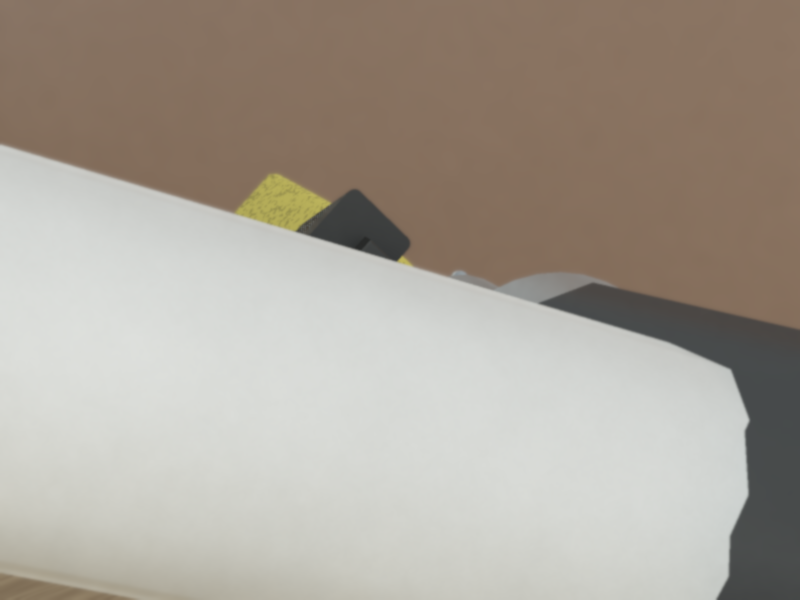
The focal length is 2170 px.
- How far would I have to move to get from point (403, 286) to point (650, 126) in a straight line?
(a) 1.7 metres
(b) 2.7 metres
(c) 4.4 metres
- (b) 2.7 metres
- If I'm looking through this camera, how far away is point (414, 34)?
(a) 6.4 metres
(b) 3.5 metres
- (b) 3.5 metres
- Is point (390, 13) nearer than 3 metres to the camera or not?
(a) No
(b) Yes
- (a) No
